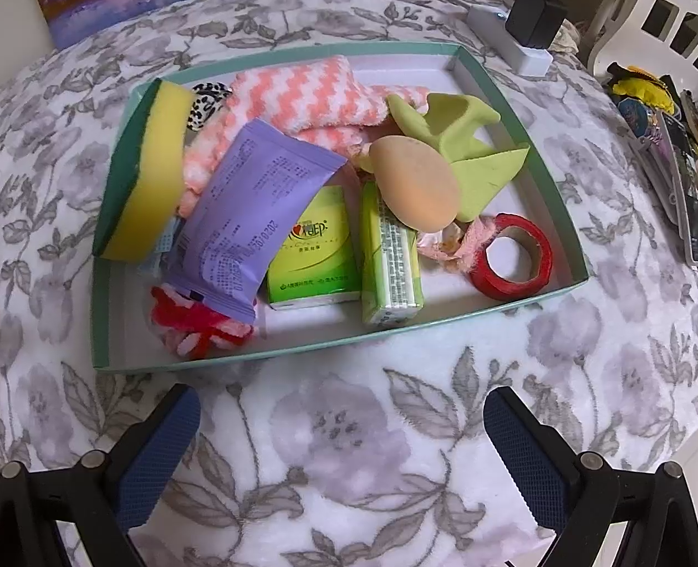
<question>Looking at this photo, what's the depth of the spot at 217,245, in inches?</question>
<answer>5.7in or so.</answer>
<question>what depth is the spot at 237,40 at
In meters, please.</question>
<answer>0.276m from the camera.</answer>
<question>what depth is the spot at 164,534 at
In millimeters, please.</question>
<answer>Roughly 137mm from the viewpoint.</answer>
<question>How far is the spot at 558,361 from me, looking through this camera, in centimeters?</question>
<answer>The spot at 558,361 sits about 18.5cm away.</answer>
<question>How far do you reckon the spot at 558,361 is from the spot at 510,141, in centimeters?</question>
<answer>Around 16.2cm.</answer>
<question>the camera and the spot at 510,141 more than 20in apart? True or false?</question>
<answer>False</answer>
